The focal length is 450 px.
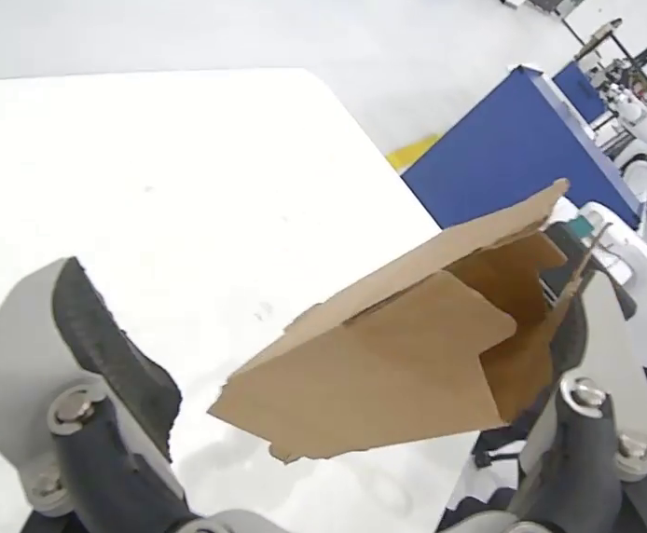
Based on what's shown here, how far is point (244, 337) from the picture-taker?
0.43 m

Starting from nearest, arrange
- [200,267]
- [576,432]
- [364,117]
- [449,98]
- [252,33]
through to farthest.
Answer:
[576,432] < [200,267] < [252,33] < [364,117] < [449,98]

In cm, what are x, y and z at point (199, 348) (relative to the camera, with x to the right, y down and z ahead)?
(-10.9, 7.2, 40.2)

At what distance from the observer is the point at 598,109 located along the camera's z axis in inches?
96.28

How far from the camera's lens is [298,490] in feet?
1.27

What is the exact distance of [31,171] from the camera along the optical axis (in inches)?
15.40

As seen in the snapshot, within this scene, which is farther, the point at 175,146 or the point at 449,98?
the point at 449,98

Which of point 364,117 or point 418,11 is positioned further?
point 418,11

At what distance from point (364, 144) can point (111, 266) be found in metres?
0.48

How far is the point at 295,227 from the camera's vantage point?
0.55 meters

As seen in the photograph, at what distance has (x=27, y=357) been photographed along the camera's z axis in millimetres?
87

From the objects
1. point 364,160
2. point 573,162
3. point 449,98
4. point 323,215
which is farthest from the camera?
point 449,98

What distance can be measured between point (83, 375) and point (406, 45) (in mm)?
3650

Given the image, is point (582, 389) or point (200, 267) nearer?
point (582, 389)

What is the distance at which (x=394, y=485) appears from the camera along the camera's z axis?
0.44m

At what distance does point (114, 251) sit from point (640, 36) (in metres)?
6.87

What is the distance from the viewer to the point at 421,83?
3.04 m

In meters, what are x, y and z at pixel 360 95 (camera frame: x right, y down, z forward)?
(0.199, -0.925, 2.387)

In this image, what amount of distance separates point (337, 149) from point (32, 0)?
4.396ft

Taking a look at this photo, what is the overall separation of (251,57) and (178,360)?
6.122 feet

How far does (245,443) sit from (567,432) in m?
0.35

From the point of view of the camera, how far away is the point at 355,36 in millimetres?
2767

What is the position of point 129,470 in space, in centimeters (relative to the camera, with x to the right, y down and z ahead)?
(-3.2, 3.4, 7.5)
